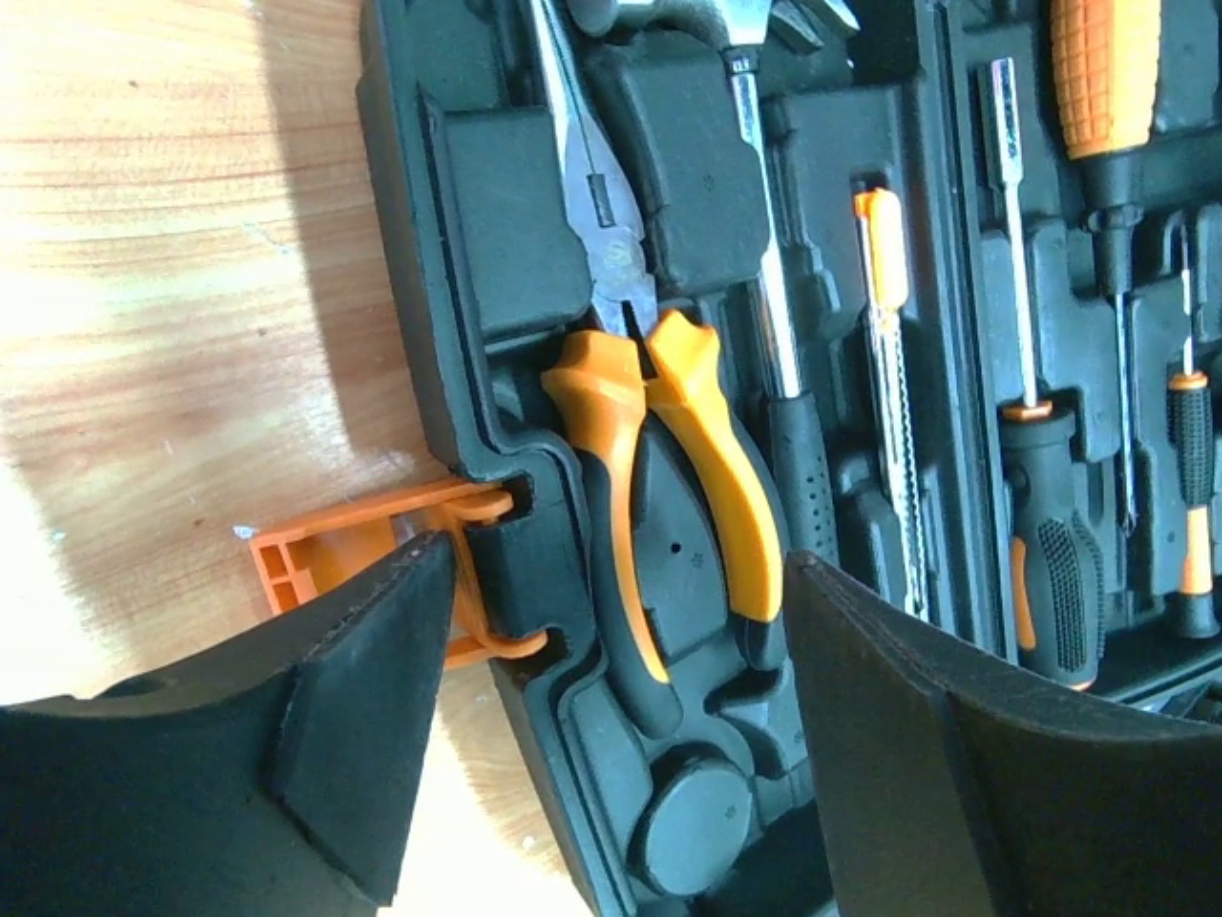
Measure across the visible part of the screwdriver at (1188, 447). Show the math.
True size: about 14.0 cm
Endpoints: (1182, 226), (1194, 637)
Size in pixels = sqrt((1194 - 1182)^2 + (637 - 226)^2) = 411 px
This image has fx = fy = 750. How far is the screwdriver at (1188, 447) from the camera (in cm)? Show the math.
Depth = focal length * true size / size in pixels = 750 * 14.0 / 411 = 25.5 cm
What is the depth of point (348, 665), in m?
0.092
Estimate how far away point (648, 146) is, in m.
0.145
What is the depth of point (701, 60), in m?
0.150
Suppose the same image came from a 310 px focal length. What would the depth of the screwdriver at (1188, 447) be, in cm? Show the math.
Depth = focal length * true size / size in pixels = 310 * 14.0 / 411 = 10.6 cm
